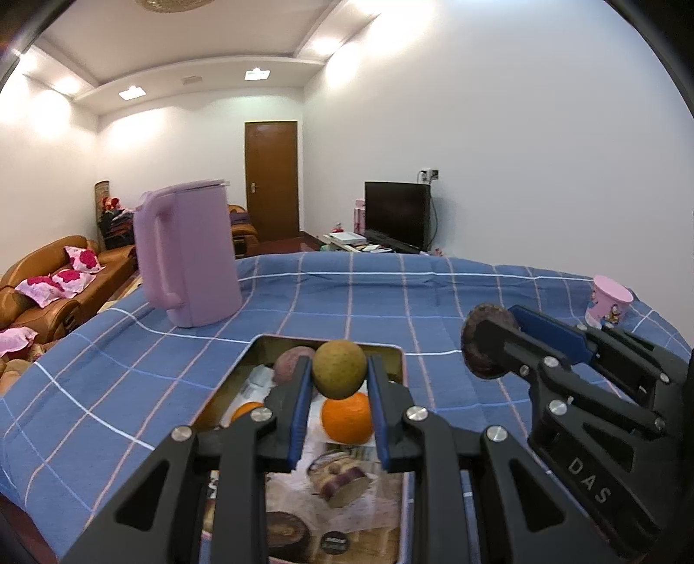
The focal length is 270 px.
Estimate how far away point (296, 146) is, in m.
3.84
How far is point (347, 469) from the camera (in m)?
0.14
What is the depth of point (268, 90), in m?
3.25
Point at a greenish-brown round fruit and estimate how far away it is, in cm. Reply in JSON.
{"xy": [338, 361], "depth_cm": 10.6}
